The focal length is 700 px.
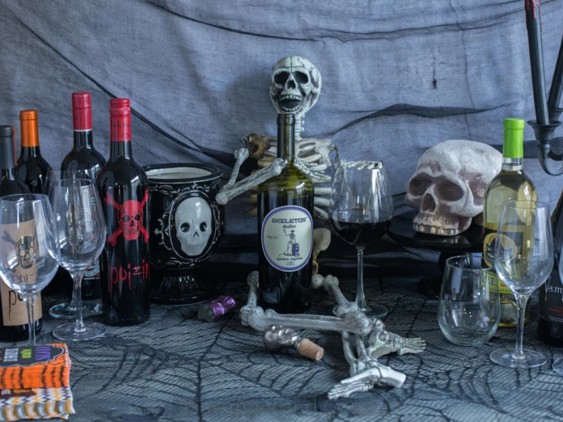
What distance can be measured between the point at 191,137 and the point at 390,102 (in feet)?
1.32

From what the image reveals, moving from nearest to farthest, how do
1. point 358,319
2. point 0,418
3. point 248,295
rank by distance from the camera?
point 0,418 → point 358,319 → point 248,295

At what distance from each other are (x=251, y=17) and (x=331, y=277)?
52cm

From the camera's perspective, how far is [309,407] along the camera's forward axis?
2.73 feet

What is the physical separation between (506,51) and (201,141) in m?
0.62

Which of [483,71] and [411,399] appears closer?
[411,399]

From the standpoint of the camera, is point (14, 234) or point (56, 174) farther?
point (56, 174)

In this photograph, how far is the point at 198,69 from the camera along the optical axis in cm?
135

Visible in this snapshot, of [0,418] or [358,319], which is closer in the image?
[0,418]

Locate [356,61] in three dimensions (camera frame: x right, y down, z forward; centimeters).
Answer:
(15, -29, 136)

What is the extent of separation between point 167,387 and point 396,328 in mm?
382

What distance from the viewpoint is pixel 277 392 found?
871mm

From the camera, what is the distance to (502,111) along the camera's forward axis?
1.37 metres

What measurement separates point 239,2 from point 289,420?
83 centimetres

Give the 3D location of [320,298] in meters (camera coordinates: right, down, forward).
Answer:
(0.07, 0.16, 1.23)

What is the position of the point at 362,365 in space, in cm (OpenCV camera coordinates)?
(11, 20, 90)

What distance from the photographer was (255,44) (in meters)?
1.35

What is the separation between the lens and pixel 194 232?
118 cm

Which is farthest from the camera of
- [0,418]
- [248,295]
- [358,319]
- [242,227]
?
[242,227]

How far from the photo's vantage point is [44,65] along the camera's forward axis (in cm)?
134

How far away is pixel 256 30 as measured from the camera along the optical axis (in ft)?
4.41

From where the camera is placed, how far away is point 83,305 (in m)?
1.19

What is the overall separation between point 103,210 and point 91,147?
19 centimetres
